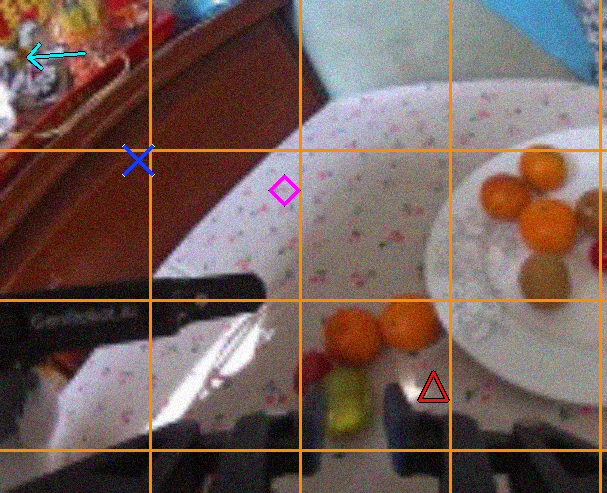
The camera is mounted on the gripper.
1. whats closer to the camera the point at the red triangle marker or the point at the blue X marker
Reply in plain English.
The point at the red triangle marker, I think.
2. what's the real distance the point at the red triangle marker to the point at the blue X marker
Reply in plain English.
Best guess: 34.8 cm.
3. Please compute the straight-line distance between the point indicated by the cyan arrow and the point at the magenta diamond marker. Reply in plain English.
Around 41.5 cm, point to point.
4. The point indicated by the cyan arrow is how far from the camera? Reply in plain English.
Maybe 44.8 cm.
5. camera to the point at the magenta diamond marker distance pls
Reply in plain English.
40.5 cm, roughly.
